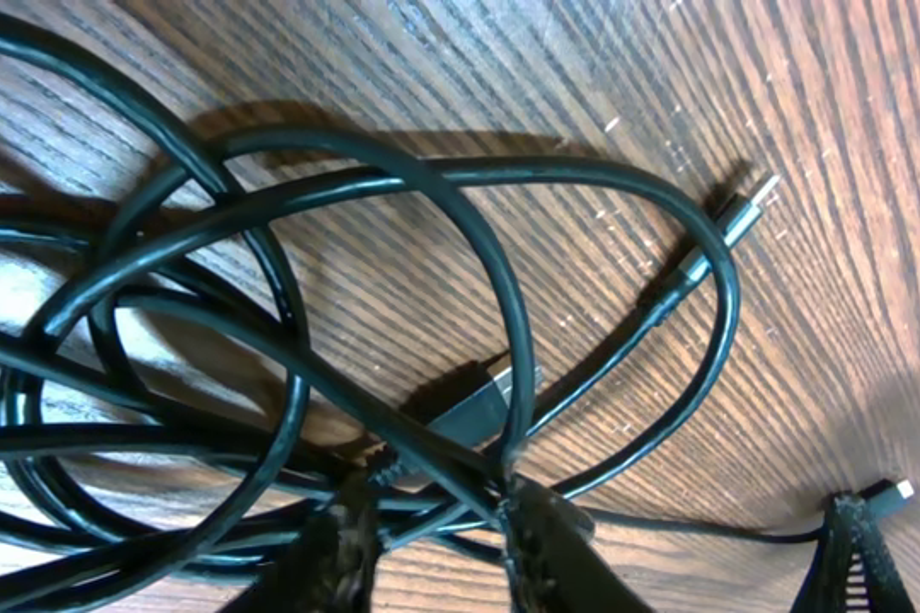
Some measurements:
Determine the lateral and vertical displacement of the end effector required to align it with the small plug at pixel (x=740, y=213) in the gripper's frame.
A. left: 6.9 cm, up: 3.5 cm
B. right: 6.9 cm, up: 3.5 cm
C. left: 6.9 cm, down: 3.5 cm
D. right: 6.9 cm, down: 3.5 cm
B.
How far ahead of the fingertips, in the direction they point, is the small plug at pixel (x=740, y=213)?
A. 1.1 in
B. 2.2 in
B.
